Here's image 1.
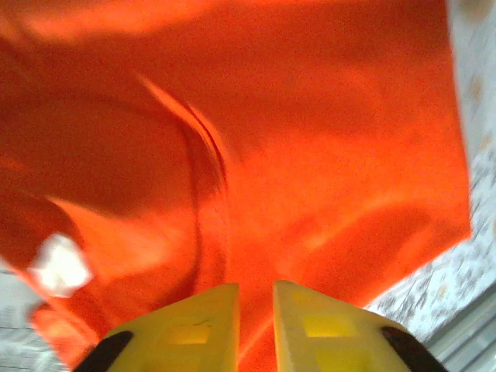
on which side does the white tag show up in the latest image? left
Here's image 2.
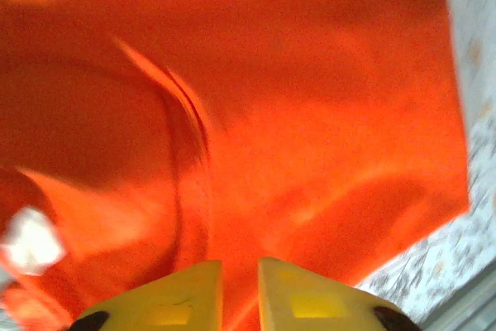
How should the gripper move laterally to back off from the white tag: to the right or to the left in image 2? right
